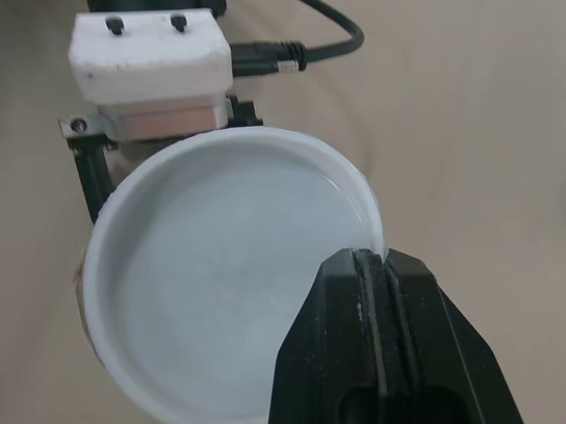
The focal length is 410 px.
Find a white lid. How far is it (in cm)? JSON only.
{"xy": [211, 242], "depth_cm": 10.5}
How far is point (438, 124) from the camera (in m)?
0.318
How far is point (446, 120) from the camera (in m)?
0.321
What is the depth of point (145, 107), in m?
0.145
